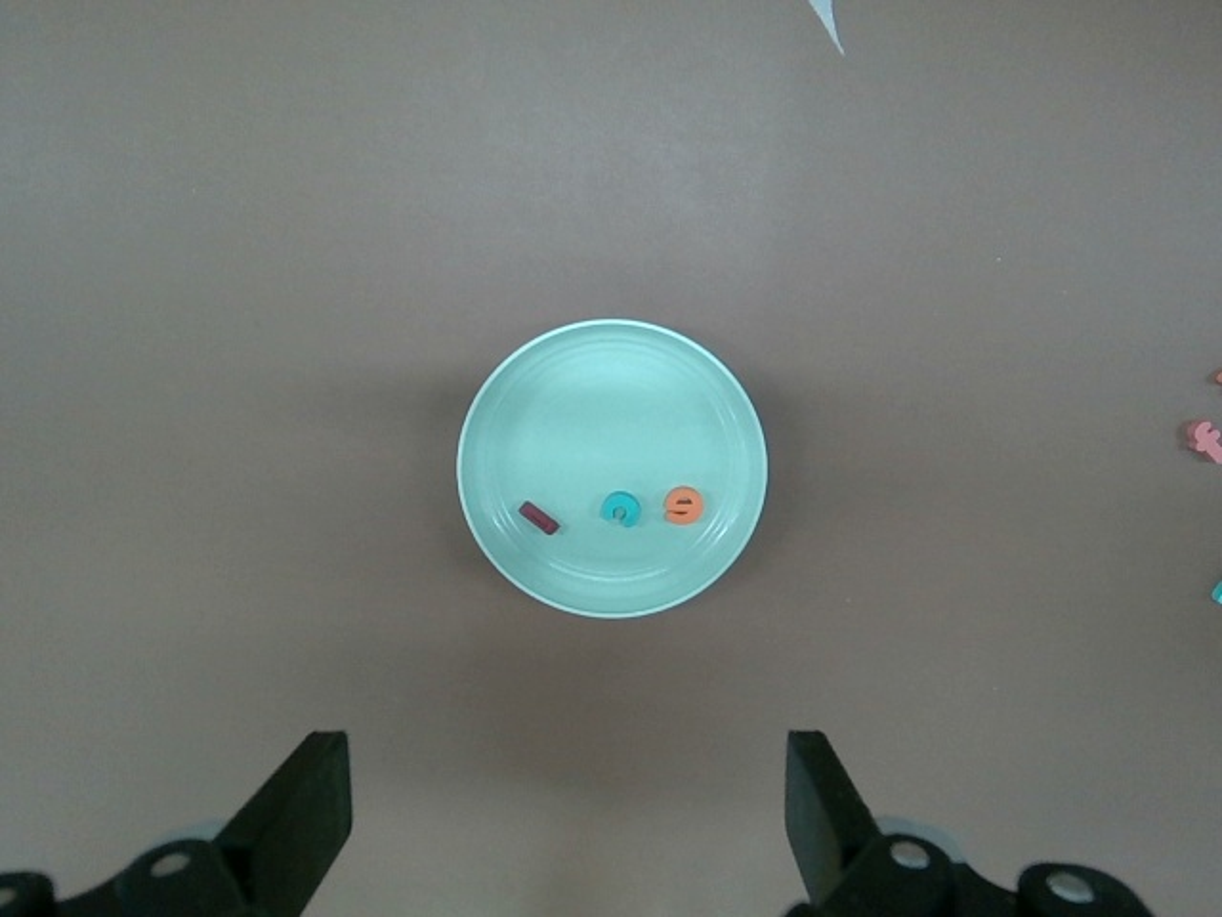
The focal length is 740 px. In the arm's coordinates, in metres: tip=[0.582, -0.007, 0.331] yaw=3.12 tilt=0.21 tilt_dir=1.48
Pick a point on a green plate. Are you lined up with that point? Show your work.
Green plate: pixel (608, 405)
Going straight down, the gripper lands at: (607, 413)
Gap right in the picture ≈ 0.001 m
Gap up in the picture ≈ 0.006 m
Picture right, in the arm's axes = (cos(yaw), sin(yaw)) = (cos(3.12), sin(3.12)) = (-1.000, 0.022)
Picture up, in the arm's axes = (-sin(yaw), cos(yaw)) = (-0.022, -1.000)
Move = gap right * picture right + gap up * picture up = 0.001 * (-1.000, 0.022) + 0.006 * (-0.022, -1.000) = (-0.001, -0.006) m
Target = tip + move = (0.582, -0.007) + (-0.001, -0.006) = (0.581, -0.013) m
Length of the move = sqrt((-0.001)^2 + (-0.006)^2) = 0.006 m
Lined up (within 0.02 m)? 0.006 < 0.02, so yes
